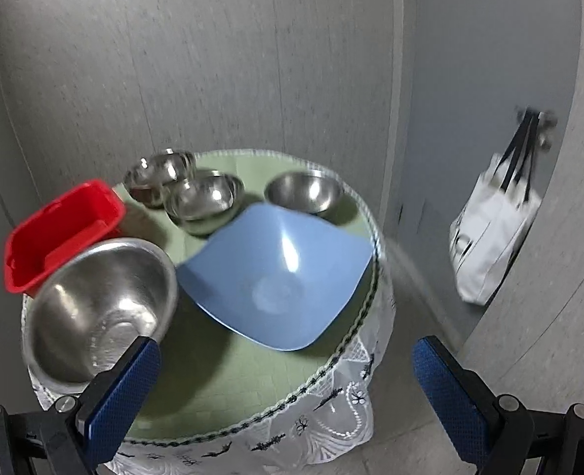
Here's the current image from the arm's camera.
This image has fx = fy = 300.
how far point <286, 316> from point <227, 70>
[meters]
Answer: 1.118
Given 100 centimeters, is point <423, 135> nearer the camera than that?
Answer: no
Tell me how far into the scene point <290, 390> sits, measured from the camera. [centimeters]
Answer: 31.4
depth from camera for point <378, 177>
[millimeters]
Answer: 1637
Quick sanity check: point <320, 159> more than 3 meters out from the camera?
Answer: no
